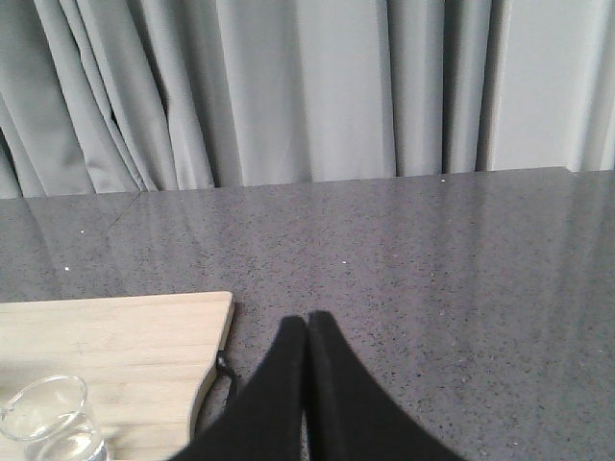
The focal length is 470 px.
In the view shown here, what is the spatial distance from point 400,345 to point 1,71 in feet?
2.203

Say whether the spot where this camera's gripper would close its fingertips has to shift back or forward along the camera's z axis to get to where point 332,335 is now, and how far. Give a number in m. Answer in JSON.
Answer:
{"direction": "back", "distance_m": 0.017}

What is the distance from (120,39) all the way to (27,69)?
0.154 meters

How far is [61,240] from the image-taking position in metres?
0.642

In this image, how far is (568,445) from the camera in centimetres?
31.6

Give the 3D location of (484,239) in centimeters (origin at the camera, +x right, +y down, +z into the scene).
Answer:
(20.6, 2.3, 56.0)

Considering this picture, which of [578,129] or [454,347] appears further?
[578,129]

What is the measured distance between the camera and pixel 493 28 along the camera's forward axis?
65.7 centimetres

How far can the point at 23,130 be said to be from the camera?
0.726m

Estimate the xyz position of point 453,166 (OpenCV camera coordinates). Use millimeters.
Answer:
(225, -86, 749)

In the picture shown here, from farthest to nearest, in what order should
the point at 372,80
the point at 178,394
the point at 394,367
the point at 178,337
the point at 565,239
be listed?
the point at 372,80, the point at 565,239, the point at 178,337, the point at 394,367, the point at 178,394

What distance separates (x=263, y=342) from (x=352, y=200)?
1.020ft

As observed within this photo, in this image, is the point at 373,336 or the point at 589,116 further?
the point at 589,116

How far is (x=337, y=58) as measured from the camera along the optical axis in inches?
26.59

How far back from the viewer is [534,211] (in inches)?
24.05

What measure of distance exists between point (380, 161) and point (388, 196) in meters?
0.074

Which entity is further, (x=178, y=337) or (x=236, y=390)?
(x=178, y=337)

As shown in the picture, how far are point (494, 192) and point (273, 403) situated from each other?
657 millimetres

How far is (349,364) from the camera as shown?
8.8 centimetres

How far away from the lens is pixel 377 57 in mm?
662

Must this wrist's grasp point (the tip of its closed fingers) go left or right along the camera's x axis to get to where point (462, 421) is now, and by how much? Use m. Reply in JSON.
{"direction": "right", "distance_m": 0.108}

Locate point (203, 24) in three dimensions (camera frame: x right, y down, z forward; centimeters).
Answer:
(-15.3, -27.8, 67.1)

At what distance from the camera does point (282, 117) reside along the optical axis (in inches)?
28.21

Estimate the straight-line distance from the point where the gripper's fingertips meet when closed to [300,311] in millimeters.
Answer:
355

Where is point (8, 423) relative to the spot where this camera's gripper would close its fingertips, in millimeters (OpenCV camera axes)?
(-187, 93, 174)

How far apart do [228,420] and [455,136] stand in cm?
71.2

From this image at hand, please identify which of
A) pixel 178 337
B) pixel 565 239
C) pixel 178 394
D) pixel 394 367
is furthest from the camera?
pixel 565 239
